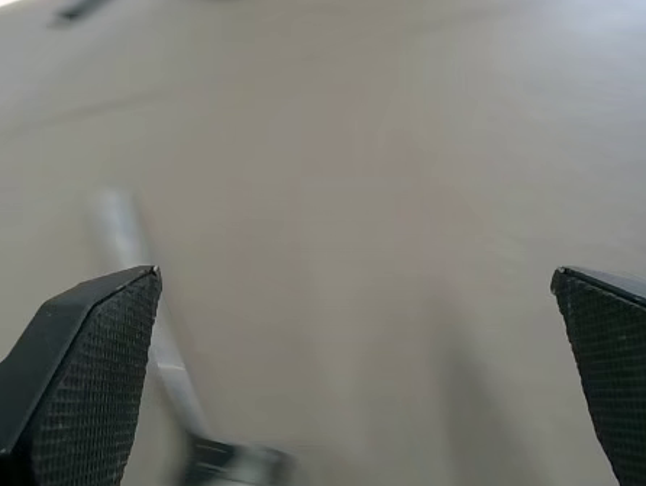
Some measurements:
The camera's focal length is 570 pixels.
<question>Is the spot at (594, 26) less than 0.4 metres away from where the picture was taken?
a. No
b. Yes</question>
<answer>b. Yes</answer>
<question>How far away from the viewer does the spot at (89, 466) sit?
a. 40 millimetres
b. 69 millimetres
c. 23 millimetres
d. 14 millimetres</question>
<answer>b. 69 millimetres</answer>
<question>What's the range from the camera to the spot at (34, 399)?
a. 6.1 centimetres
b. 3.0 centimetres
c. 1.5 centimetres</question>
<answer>a. 6.1 centimetres</answer>
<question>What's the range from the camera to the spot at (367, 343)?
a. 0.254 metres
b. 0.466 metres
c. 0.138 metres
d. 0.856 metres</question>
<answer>c. 0.138 metres</answer>
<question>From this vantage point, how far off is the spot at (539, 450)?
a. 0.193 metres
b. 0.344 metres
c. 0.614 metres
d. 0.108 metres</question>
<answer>d. 0.108 metres</answer>
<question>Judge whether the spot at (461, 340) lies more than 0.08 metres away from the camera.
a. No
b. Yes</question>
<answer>b. Yes</answer>
